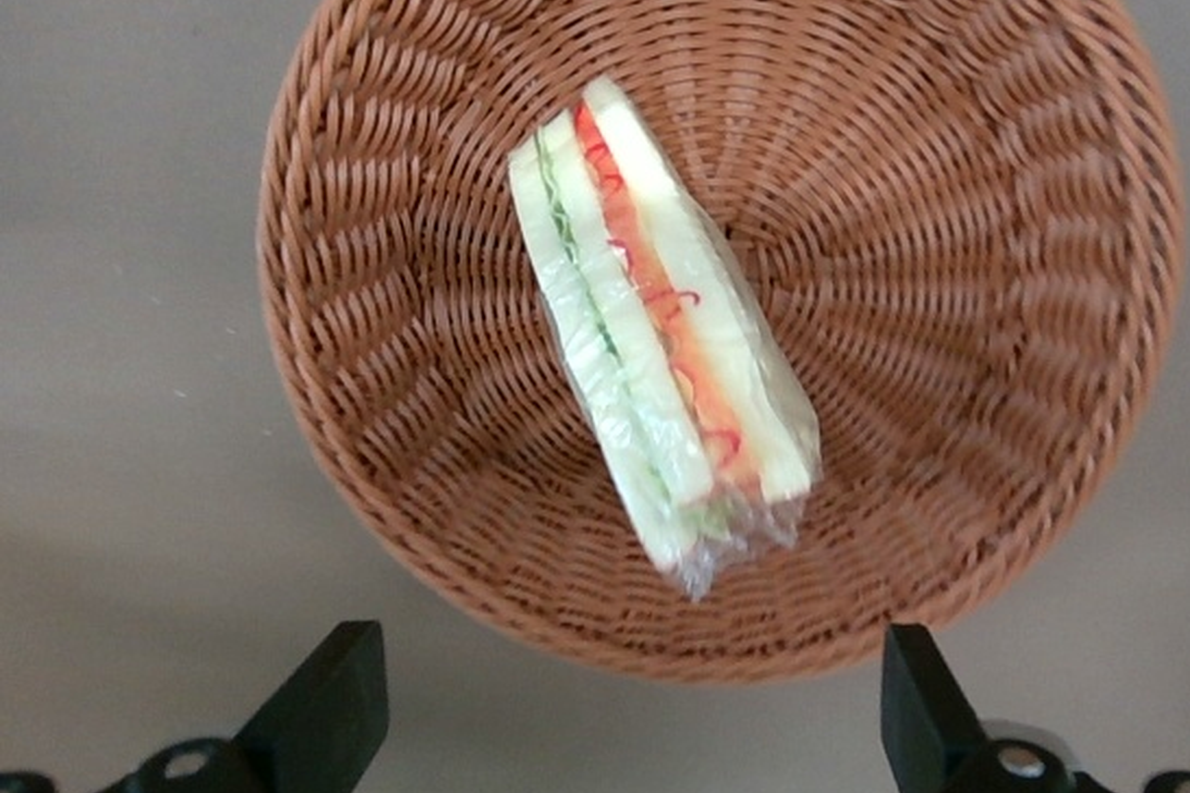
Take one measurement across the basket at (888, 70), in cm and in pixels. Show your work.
Physical size ~ 28.7 cm
Opposite edges: (260, 255), (1180, 255)
Size in the image = 1180 - 260 = 920 px
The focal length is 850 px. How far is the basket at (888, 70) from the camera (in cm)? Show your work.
Depth = focal length * physical size / size in the image = 850 * 28.7 / 920 = 26.5 cm
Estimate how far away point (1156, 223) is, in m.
0.258
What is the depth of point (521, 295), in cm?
31.0
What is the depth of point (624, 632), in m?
0.317
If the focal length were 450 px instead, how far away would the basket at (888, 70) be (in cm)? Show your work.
Depth = focal length * physical size / size in the image = 450 * 28.7 / 920 = 14.0 cm
